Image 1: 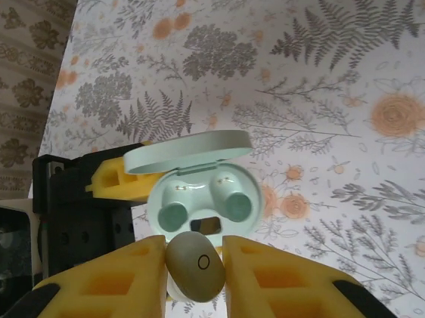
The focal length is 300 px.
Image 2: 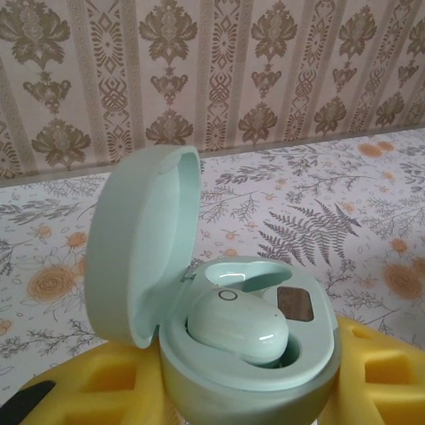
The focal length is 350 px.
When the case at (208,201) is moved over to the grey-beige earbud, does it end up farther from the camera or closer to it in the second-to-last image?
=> Closer.
